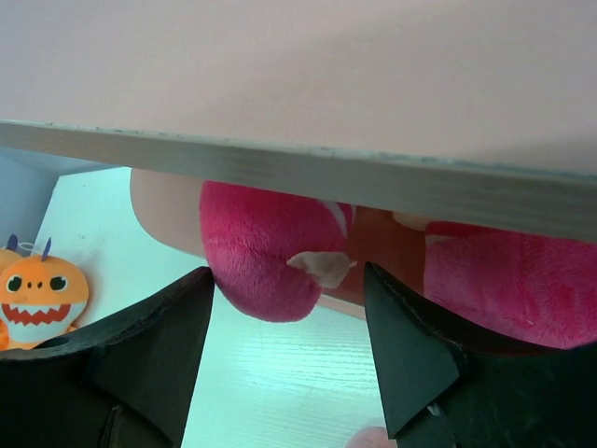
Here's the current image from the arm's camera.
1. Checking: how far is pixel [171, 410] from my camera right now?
About 10.0 centimetres
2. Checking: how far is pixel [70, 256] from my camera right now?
About 62.1 centimetres
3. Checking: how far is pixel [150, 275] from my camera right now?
About 53.4 centimetres
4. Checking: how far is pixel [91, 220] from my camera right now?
About 63.3 centimetres
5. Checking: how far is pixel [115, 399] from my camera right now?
About 7.1 centimetres
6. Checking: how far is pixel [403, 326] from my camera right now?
About 9.2 centimetres
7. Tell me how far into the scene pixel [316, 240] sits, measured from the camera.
About 12.9 centimetres
